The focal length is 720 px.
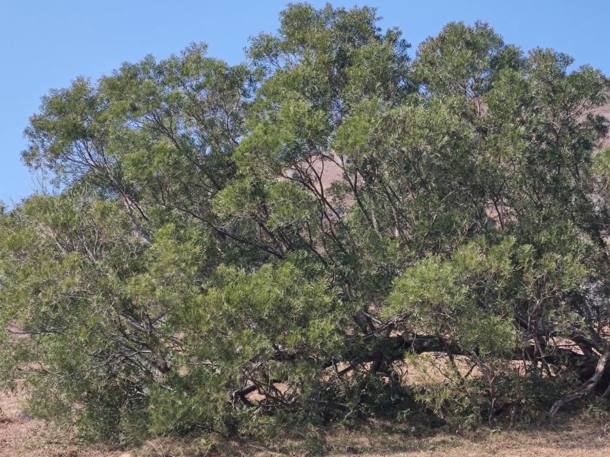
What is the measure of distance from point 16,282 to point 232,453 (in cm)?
547

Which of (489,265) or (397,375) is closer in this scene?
(489,265)

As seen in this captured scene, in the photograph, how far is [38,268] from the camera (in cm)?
1400

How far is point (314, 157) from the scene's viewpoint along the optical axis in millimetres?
16081

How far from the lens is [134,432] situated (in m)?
14.6

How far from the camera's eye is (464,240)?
1563cm

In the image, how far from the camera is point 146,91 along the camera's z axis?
16942 millimetres

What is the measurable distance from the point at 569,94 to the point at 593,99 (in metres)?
0.62

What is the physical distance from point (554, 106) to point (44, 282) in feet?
39.3

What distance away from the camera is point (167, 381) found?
1402 centimetres

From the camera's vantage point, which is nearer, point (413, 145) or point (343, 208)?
point (413, 145)

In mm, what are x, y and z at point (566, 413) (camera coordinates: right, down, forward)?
(6298, 4447, 17232)

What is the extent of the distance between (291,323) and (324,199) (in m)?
4.06

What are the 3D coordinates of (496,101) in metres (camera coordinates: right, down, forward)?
(4.29, -2.86, 16.10)

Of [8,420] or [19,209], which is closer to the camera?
[19,209]

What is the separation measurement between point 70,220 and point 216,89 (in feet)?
17.0

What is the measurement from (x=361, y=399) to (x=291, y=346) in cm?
485

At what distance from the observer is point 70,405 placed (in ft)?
48.9

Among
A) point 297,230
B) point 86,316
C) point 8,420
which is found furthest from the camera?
point 8,420

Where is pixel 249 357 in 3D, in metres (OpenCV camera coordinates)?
(-0.99, 2.31, 12.83)

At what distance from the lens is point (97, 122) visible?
17.6m

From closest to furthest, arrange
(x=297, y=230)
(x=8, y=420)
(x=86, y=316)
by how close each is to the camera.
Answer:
(x=86, y=316) < (x=297, y=230) < (x=8, y=420)

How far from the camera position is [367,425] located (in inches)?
657
